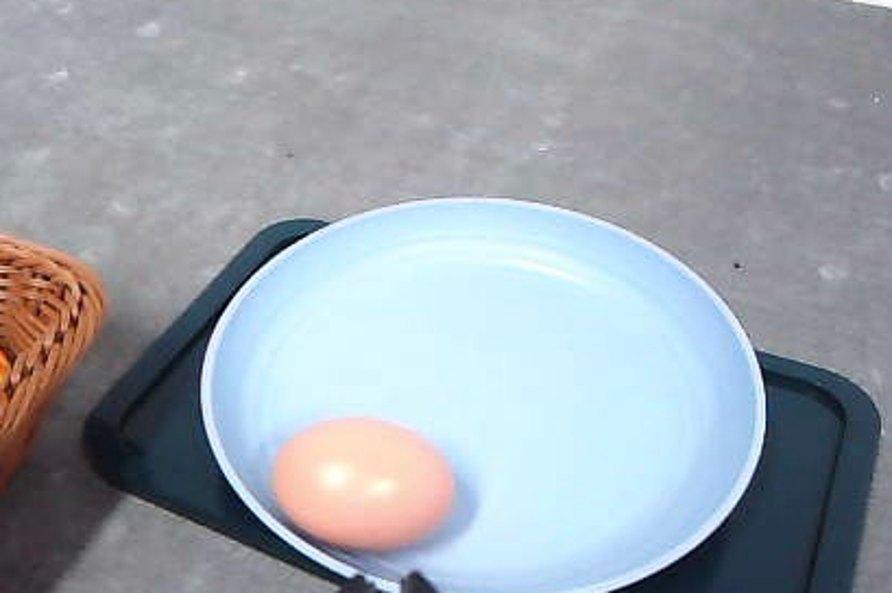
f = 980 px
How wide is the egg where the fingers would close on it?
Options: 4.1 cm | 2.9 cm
4.1 cm
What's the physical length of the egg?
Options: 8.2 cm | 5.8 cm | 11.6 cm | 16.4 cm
5.8 cm
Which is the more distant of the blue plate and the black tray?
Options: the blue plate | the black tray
the blue plate
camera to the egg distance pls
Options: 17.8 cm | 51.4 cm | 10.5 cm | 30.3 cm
30.3 cm
